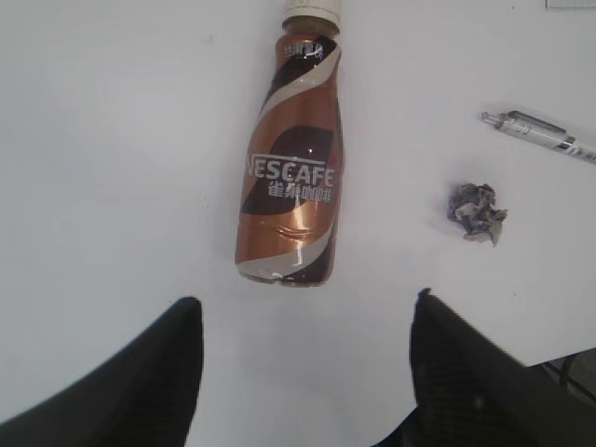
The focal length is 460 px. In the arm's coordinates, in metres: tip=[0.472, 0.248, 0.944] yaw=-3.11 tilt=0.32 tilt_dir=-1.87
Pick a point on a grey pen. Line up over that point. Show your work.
Grey pen: at (518, 125)
Where the gripper would land: (279, 253)
Gap right in the image ~ 0.159 m
Gap up in the image ~ 0.075 m
Image right, in the arm's axes = (cos(yaw), sin(yaw)) = (cos(-3.11), sin(-3.11)) = (-1.000, -0.032)
Image up, in the arm's axes = (-sin(yaw), cos(yaw)) = (0.032, -1.000)
Move = gap right * image right + gap up * image up = 0.159 * (-1.000, -0.032) + 0.075 * (0.032, -1.000) = (-0.157, -0.080) m
Target = tip + move = (0.472, 0.248) + (-0.157, -0.080) = (0.315, 0.168) m
Length of the move = sqrt((-0.157)**2 + (-0.080)**2) = 0.176 m
Lined up before moving (within 0.02 m)? 0.176 >= 0.02, so no
